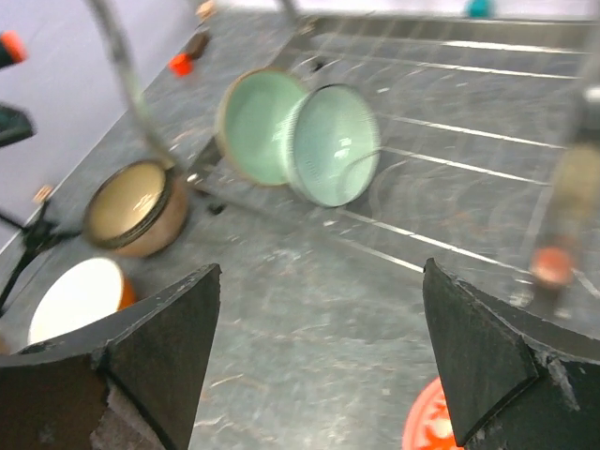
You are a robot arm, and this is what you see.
(1) Tell me the distance from the viewpoint to point 22,157.
A) 72.2 cm B) 219.8 cm C) 126.0 cm D) 41.4 cm
Solution: A) 72.2 cm
(2) i need the depth for point 520,148
A) 27.0 cm B) 18.3 cm C) 39.7 cm D) 58.6 cm
Solution: C) 39.7 cm
(3) Tell me the distance from the camera to point 442,309.
A) 5.7 cm B) 12.0 cm C) 2.7 cm D) 1.3 cm
Solution: B) 12.0 cm
